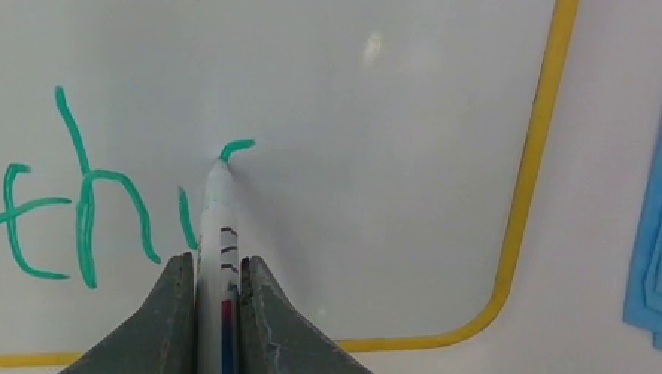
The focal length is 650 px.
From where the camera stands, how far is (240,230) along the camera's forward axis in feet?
0.700

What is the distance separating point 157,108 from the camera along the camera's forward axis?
7.34 inches

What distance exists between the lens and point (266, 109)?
193 mm

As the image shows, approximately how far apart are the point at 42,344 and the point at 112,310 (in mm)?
32

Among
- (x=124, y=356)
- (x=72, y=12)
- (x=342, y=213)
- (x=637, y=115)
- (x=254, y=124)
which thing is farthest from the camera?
(x=637, y=115)

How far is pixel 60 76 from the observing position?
17.6 centimetres

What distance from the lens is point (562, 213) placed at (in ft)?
1.012

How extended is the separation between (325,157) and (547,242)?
141mm

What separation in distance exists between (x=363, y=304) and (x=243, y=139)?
81 millimetres

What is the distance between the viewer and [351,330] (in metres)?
0.244

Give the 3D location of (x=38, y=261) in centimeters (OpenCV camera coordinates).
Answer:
(-10.0, 2.6, 20.7)

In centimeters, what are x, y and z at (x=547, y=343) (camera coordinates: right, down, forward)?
(8.9, 6.6, 28.5)

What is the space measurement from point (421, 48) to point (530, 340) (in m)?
0.151

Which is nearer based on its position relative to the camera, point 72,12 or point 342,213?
point 72,12

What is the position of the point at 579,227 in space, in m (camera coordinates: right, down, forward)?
(0.108, 0.018, 0.307)

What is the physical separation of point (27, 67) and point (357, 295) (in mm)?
136

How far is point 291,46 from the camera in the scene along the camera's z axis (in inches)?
7.24

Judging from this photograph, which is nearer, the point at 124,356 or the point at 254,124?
the point at 124,356

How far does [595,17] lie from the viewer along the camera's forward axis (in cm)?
35.1

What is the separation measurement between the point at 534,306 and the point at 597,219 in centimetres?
5.2

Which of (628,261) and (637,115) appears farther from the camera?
(637,115)

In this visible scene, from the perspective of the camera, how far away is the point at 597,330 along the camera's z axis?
0.290 metres

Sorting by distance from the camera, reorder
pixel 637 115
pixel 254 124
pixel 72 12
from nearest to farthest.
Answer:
pixel 72 12, pixel 254 124, pixel 637 115
